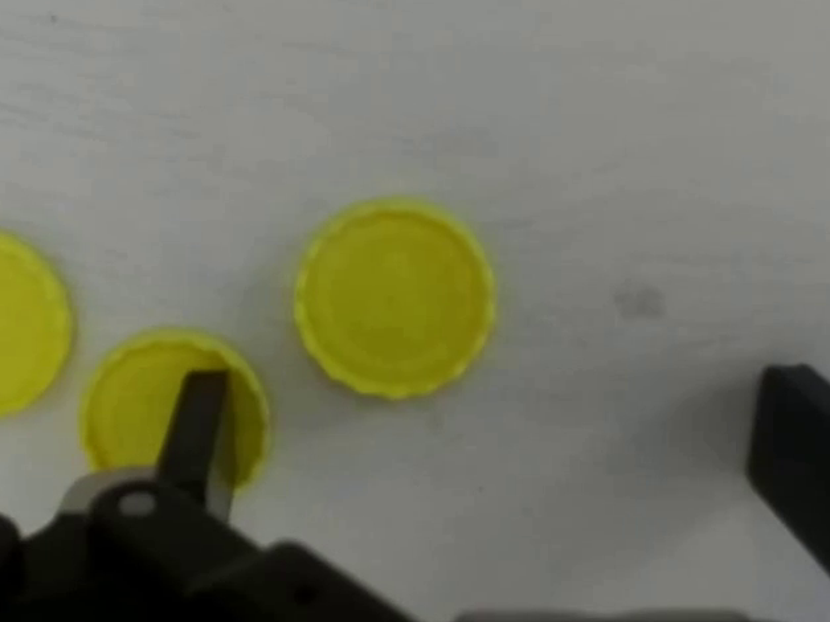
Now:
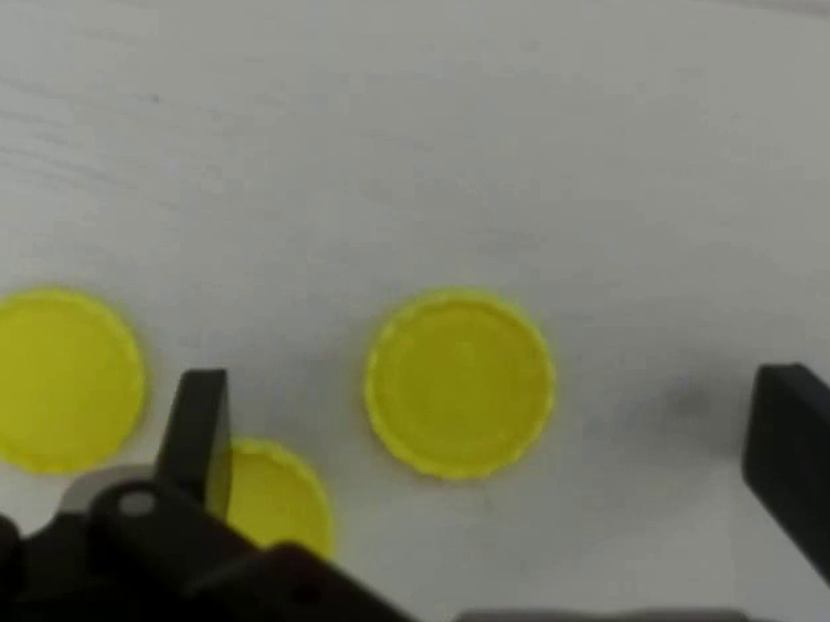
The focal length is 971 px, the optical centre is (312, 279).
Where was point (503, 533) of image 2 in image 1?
[454, 454]
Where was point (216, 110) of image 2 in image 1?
[117, 27]
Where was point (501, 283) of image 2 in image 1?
[432, 191]
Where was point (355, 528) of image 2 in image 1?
[300, 458]
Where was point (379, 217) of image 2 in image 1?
[298, 129]
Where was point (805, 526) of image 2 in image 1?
on the gripper
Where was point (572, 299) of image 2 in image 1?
[508, 203]
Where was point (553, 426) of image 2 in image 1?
[499, 339]
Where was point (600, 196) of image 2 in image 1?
[530, 90]
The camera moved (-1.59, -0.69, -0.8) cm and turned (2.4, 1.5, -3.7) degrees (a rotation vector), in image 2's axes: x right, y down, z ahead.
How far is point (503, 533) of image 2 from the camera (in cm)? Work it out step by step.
In image 1: (454, 454)
Lens distortion: small
Without the rotation = (454, 454) rotated by (-2.4, -1.5, 3.7) degrees = (416, 504)
Disparity in x = 416 - 503 = -87 px
Pixels from centre = 416 - 312 = 104 px
Depth = (focal length · move right - pixels from centre · move ahead) / disparity = (971 · (-1.59) - 104 · (-0.8)) / (-87) = (-1543.89 - (-83.2)) / (-87) = -1460.69 / (-87) = 16.8 cm
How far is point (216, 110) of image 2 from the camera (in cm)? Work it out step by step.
In image 1: (117, 27)
Lens distortion: small
Without the rotation = (117, 27) rotated by (-2.4, -1.5, 3.7) degrees = (108, 56)
Disparity in x = 108 - 216 = -108 px
Pixels from centre = 108 - 312 = -204 px
Depth = (focal length · move right - pixels from centre · move ahead) / disparity = (971 · (-1.59) - (-204) · (-0.8)) / (-108) = (-1543.89 - 163.2) / (-108) = -1707.09 / (-108) = 15.8 cm
